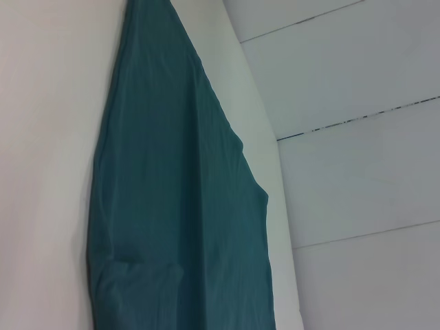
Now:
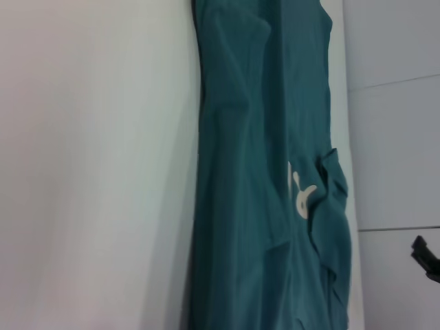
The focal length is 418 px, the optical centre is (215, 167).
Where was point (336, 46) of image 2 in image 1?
[276, 209]
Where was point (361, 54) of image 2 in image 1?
[303, 211]
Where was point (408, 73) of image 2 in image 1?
[347, 230]
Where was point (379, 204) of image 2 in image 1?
out of view
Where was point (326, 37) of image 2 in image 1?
[263, 210]
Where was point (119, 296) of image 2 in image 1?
out of view
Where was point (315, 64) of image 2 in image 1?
[251, 247]
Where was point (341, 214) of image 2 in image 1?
out of view
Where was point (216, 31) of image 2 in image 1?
[112, 306]
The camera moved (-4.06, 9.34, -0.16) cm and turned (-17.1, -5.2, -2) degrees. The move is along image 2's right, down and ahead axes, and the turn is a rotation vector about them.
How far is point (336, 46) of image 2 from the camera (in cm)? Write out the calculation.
Same point in image 1: (276, 209)
Lens distortion: small
With the camera's turn undone = (276, 209) rotated by (17.1, 5.2, 2) degrees = (317, 85)
Disparity in y = 85 − 46 = 39 px
Pixels from centre = 85 − 167 = -82 px
Depth = (focal length × move down − pixels from centre × move ahead) / disparity = (418 × 9.34 − (-82) × (-0.16)) / 39 = (3904.12 − 13.12) / 39 = 3891 / 39 = 99.8 cm
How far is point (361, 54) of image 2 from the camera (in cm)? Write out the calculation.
Same point in image 1: (303, 211)
Lens distortion: small
With the camera's turn undone = (303, 211) rotated by (17.1, 5.2, 2) degrees = (346, 88)
Disparity in y = 88 − 54 = 34 px
Pixels from centre = 88 − 167 = -79 px
Depth = (focal length × move down − pixels from centre × move ahead) / disparity = (418 × 9.34 − (-79) × (-0.16)) / 34 = (3904.12 − 12.64) / 34 = 3891.48 / 34 = 114.5 cm
